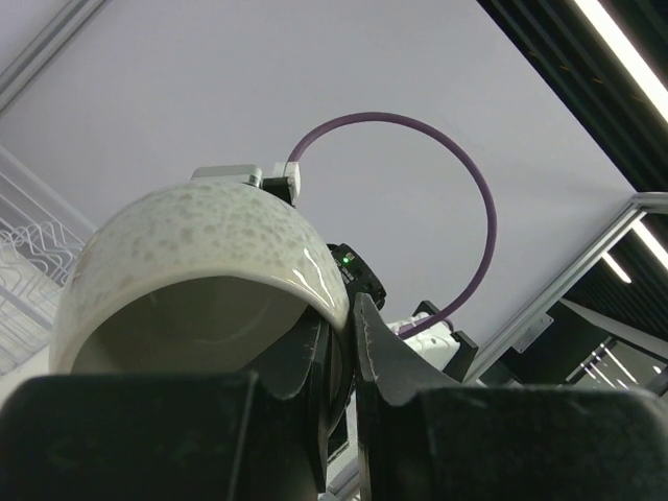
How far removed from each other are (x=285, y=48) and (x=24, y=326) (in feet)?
2.058

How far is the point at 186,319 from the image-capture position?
6.25 inches

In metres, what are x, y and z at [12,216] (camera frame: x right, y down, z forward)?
(-0.592, -0.062, 0.728)

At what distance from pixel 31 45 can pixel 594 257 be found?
114.4 cm

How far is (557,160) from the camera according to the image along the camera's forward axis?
82.7 centimetres

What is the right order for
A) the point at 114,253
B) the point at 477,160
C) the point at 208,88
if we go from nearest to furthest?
the point at 114,253, the point at 208,88, the point at 477,160

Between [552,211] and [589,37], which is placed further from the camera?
[589,37]

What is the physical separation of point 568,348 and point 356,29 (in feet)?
2.706

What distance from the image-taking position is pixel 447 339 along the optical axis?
19.14 inches

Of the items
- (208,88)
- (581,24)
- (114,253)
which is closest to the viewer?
(114,253)

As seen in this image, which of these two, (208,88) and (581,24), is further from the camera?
(581,24)

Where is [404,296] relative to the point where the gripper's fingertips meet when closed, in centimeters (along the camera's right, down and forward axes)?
(13.4, 7.6, 69.8)

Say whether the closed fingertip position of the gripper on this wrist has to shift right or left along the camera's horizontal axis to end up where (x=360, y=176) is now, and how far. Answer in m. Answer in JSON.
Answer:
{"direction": "right", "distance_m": 0.041}

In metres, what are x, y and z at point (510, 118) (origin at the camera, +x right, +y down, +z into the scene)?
(0.341, -0.264, 0.805)

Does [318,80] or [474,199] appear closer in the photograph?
[318,80]

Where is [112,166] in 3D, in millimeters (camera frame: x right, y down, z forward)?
(-429, -160, 763)

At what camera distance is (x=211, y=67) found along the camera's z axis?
750mm

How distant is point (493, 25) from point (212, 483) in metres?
0.921

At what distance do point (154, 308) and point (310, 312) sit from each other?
0.227ft

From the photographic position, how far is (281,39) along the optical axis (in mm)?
752

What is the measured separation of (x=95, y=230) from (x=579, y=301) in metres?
4.499

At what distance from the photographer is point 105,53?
733mm

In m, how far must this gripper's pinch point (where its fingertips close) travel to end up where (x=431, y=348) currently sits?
0.344

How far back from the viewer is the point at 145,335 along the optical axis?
5.75 inches

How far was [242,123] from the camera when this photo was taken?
30.30 inches

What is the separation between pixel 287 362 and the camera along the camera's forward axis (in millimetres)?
84

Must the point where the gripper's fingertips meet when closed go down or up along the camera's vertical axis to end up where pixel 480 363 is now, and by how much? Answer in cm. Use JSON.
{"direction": "down", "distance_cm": 22.3}
